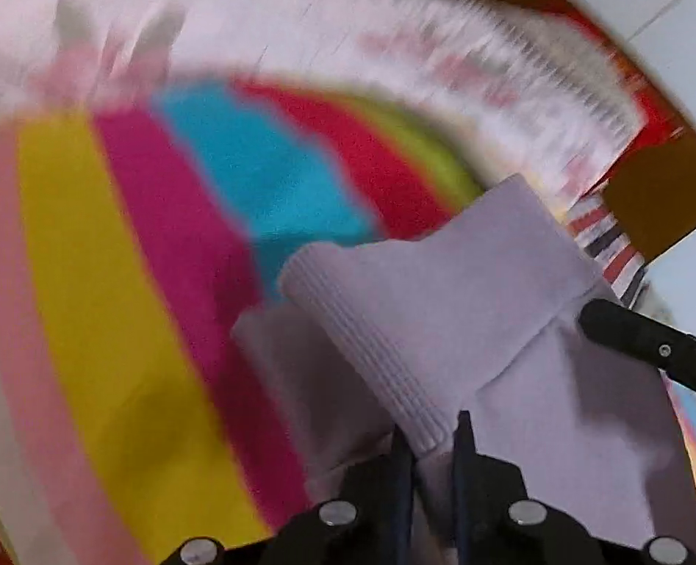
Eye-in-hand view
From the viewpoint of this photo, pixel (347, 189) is 22.5 centimetres away.
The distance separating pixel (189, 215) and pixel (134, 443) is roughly 9.5 centimetres.
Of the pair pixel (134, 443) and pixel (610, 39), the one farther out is pixel (610, 39).
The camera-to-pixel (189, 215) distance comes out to 18.3 centimetres.
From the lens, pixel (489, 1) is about 136.8 centimetres away.
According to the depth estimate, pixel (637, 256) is 130.0 centimetres from the camera.
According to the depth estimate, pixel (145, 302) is 15.4 centimetres from the camera.
